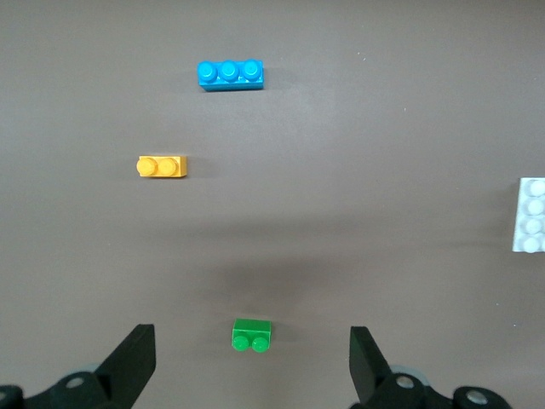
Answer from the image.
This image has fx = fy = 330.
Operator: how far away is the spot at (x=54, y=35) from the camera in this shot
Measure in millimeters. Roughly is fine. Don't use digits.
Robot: Five hundred three millimetres
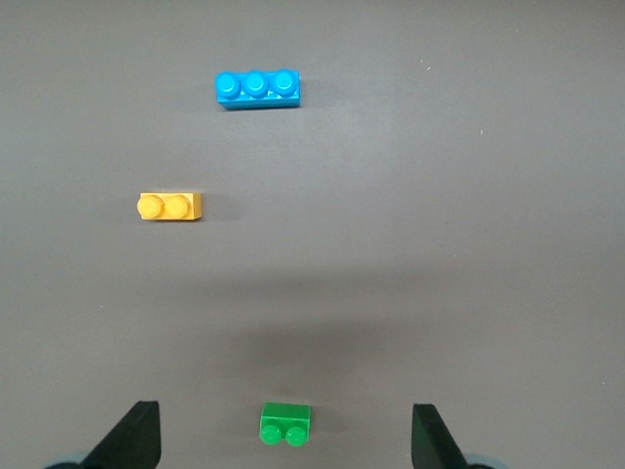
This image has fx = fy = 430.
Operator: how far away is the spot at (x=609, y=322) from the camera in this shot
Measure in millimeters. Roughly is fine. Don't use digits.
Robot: Five hundred sixty-five millimetres
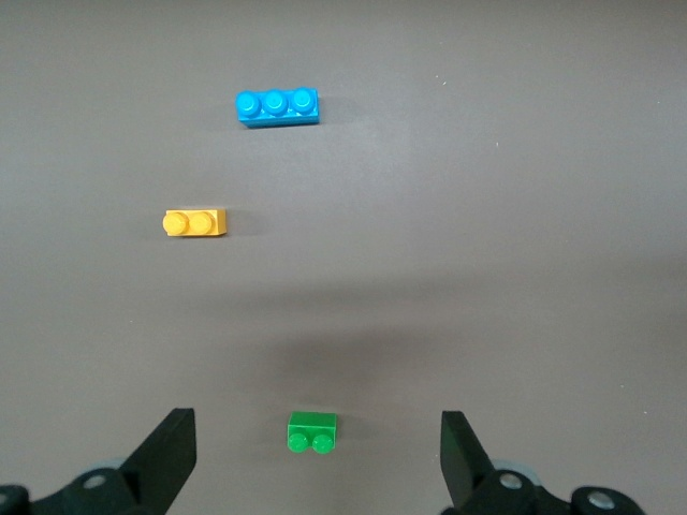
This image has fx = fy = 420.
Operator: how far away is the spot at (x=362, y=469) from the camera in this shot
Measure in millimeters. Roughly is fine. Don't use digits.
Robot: Five hundred ninety-seven millimetres
